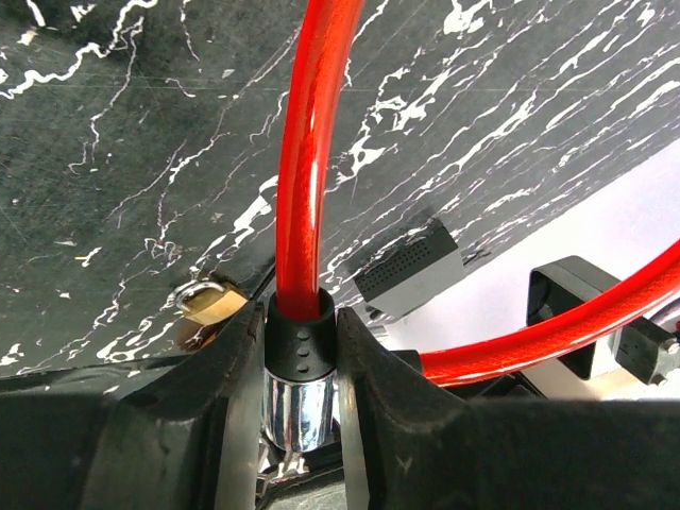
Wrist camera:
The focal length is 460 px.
If someone looks at this photo as it is, which side, left or right, should they search for the brass padlock?
=> Left.
If the chrome cylinder located at (298, 403) and the brass padlock swapped places, would the chrome cylinder located at (298, 403) look smaller to the camera afterward?
=> Yes.
Lowering the maximum range of a depth filter until one of the brass padlock or the chrome cylinder located at (298, 403) is dropped, which goes first?
=> The brass padlock.
